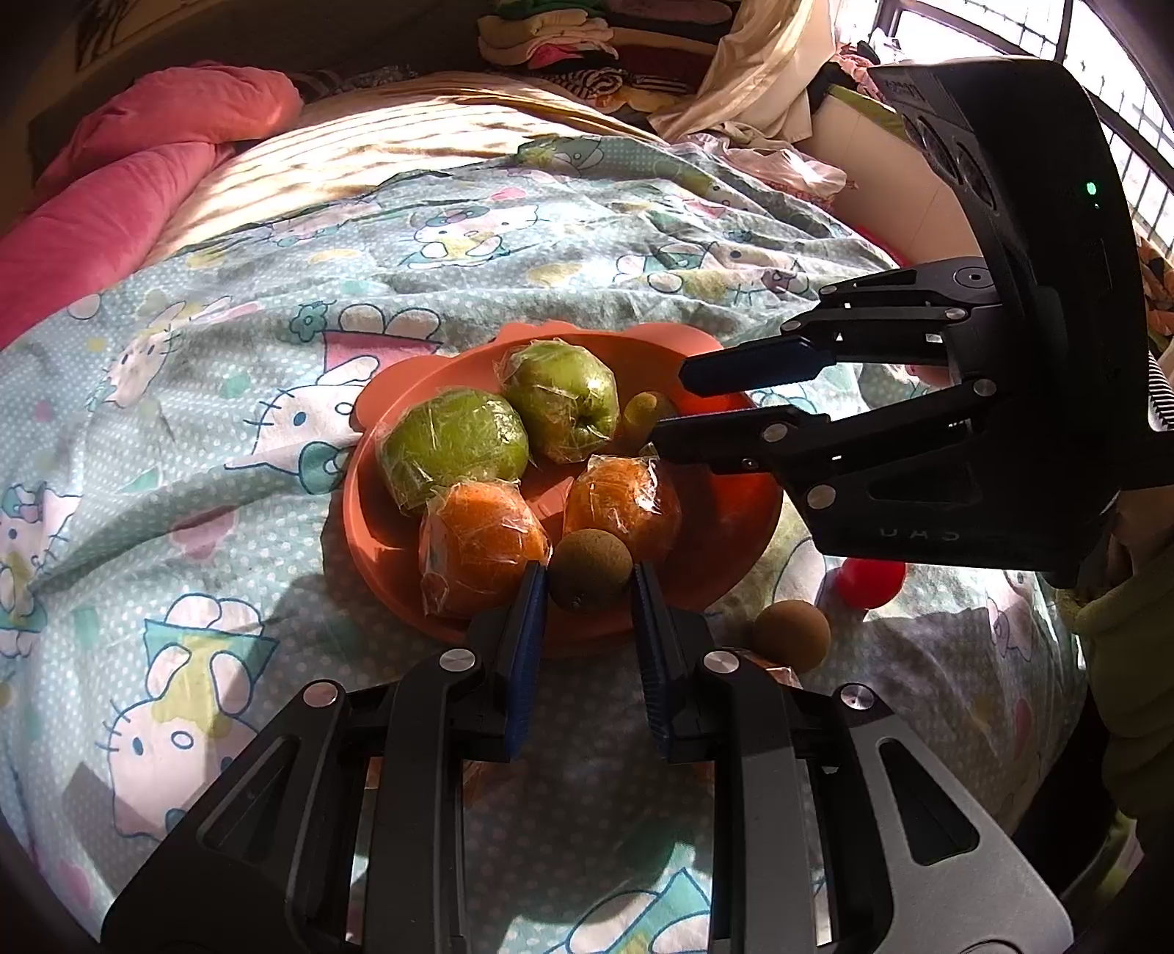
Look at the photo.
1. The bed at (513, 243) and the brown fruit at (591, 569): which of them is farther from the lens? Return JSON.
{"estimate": "bed"}
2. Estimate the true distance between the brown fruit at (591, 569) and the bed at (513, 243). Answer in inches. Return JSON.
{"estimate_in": 9.4}
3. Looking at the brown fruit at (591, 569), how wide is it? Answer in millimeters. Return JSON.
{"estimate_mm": 22}
